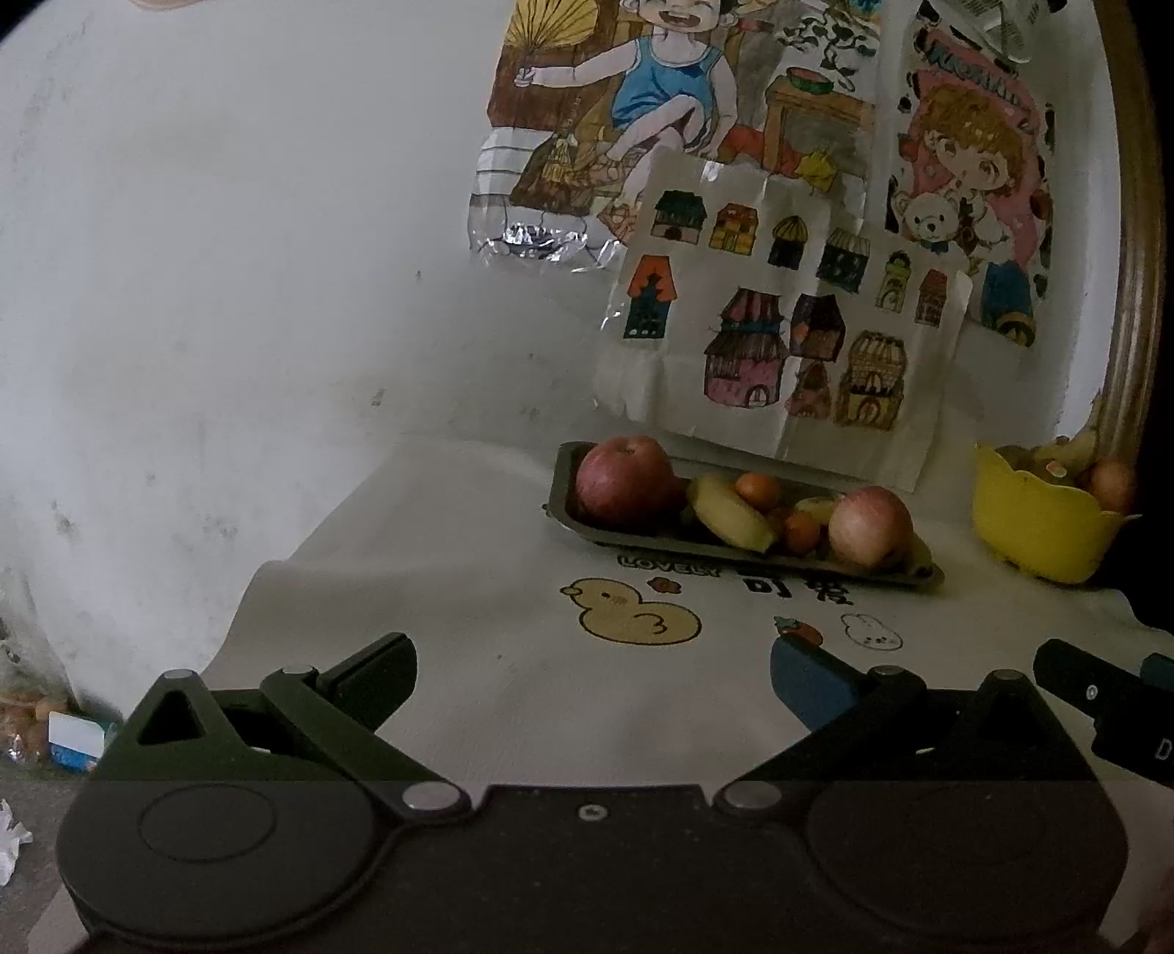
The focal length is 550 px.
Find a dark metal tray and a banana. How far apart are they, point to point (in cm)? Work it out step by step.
Dark metal tray: at (564, 508), depth ≈ 35.8 cm
Banana: at (719, 508), depth ≈ 35.7 cm
Offset across the image ≈ 10.1 cm
Depth offset = 35.8 - 35.7 = 0.1 cm
Total distance = √(offset across the image² + depth offset²) = √(10.1² + 0.1²) = 10.1 cm
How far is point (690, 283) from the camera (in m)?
0.471
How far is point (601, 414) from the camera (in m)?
0.510
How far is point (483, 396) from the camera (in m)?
0.502
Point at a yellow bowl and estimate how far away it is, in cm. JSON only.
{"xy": [1054, 531], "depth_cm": 38.4}
